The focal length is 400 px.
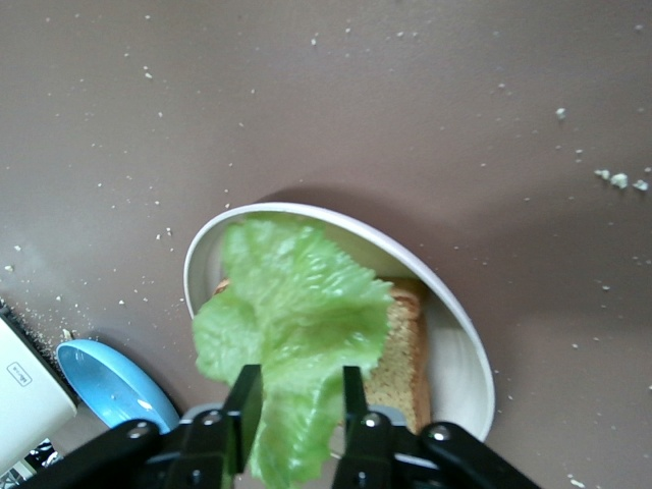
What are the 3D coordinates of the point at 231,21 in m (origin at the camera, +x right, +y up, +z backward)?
(-0.044, 0.102, -0.178)

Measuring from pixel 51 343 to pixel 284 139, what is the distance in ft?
1.817

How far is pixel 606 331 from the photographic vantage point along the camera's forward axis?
0.168m

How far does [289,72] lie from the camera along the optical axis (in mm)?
177

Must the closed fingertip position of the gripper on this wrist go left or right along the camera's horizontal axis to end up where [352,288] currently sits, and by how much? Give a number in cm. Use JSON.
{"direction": "right", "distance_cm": 2.1}

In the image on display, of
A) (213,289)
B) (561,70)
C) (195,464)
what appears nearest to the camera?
(195,464)

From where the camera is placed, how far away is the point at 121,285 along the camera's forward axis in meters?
0.360

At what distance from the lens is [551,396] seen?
19.8 cm

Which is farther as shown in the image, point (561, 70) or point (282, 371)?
point (282, 371)

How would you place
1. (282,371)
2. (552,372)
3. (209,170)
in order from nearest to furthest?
(282,371) < (552,372) < (209,170)

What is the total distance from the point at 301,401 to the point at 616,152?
14.7 cm

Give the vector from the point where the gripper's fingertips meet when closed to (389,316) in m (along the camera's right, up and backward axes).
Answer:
(0.039, 0.027, -0.018)

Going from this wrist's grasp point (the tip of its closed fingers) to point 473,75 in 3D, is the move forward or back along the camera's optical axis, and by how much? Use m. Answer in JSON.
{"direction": "back", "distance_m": 0.020}

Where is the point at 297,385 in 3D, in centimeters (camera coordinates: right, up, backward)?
(-1.2, -5.5, -15.6)

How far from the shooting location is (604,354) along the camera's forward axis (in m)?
0.174

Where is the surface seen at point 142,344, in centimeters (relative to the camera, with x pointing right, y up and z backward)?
(-19.3, -10.2, -40.5)

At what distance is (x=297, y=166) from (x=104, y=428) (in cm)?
67.0

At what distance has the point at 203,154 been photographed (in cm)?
22.8

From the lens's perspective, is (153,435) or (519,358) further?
(519,358)

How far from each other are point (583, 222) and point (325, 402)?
12.2 centimetres

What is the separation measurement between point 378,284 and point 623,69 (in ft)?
0.363

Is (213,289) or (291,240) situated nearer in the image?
(291,240)

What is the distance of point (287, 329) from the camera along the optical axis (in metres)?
0.167

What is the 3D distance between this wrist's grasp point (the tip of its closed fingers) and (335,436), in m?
0.122

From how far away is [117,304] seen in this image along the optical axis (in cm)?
38.5

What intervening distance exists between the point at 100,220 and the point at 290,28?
241 millimetres

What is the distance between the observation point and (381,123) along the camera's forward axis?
169 millimetres
